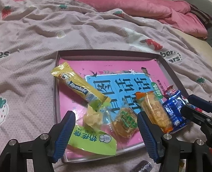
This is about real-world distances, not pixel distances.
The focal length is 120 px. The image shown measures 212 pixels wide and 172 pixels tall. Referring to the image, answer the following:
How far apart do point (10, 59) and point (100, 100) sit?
0.24 metres

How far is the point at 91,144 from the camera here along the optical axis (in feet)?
0.52

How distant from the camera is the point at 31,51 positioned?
0.818 feet

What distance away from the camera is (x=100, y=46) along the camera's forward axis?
0.34 metres

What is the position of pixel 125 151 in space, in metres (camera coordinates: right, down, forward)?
(0.028, 0.093, 0.149)

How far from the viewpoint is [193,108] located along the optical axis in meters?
0.14

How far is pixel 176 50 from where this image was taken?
0.42m

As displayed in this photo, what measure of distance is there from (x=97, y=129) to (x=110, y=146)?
33 mm

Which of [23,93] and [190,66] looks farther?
[190,66]

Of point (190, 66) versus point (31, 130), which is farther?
point (190, 66)

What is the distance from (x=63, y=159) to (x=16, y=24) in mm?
460

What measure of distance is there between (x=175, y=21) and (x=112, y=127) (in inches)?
41.46

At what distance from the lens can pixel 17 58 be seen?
0.22 meters

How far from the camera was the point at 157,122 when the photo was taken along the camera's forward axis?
0.633ft

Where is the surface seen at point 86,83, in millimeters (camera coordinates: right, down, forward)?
(-35, -4, 206)

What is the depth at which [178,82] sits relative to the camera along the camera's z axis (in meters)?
0.28
